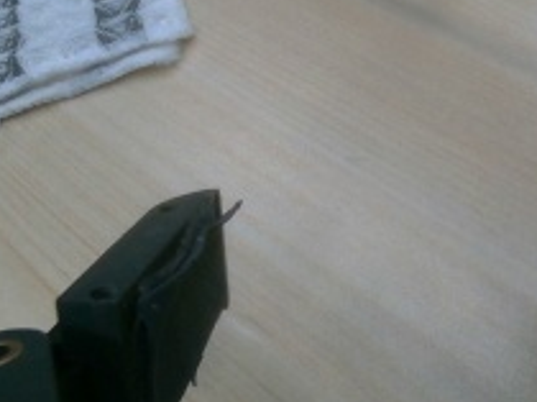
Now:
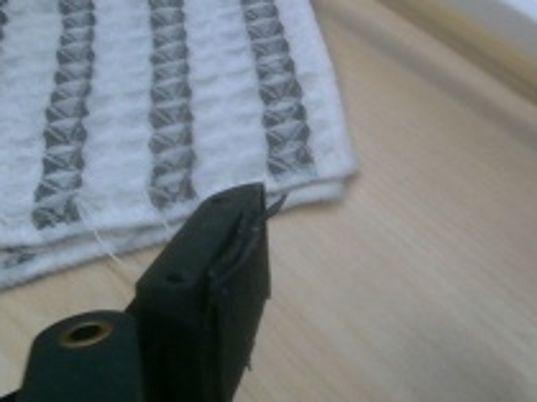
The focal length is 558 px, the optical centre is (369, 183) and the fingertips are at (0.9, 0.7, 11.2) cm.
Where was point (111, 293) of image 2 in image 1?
out of view
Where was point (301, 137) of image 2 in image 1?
[131, 7]
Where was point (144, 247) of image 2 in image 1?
out of view
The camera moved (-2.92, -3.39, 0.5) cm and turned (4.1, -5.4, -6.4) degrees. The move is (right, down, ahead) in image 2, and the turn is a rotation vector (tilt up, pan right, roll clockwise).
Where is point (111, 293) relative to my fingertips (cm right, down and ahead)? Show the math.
Same point in image 1: out of view, so can't triangulate
Estimated depth ~ 15.1 cm
Right of the camera = (x - centre x) * depth / focal length = (111 - 369) * 15.1 / 558 = -7.0 cm
Down from the camera = (y - centre y) * depth / focal length = (293 - 183) * 15.1 / 558 = 3.0 cm
Offset = (right, down, depth) - fingertips = (-7.0, 3.0, 15.1) - (0.9, 0.7, 11.2) = (-7.9, 2.3, 3.9) cm
Between the fingers? no
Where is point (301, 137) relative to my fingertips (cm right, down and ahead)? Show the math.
Same point in image 1: (131, 7)
Lens distortion: small
Corrected for the turn = (131, 7) rotated by (-4.1, 5.4, 6.4) degrees = (213, 34)
Shift in y = 34 - 137 = -103 px
Pixels from centre = 34 - 183 = -149 px
Depth = (focal length * move down - pixels from centre * move ahead) / shift = (558 * (-3.39) - (-149) * 0.5) / (-103) = (-1891.62 - (-74.5)) / (-103) = -1817.12 / (-103) = 17.6 cm
Right of the camera = (x - centre x) * depth / focal length = (301 - 369) * 17.6 / 558 = -2.1 cm
Down from the camera = (y - centre y) * depth / focal length = (137 - 183) * 17.6 / 558 = -1.5 cm
Offset = (right, down, depth) - fingertips = (-2.1, -1.5, 17.6) - (0.9, 0.7, 11.2) = (-3.0, -2.2, 6.4) cm
Between the fingers? no
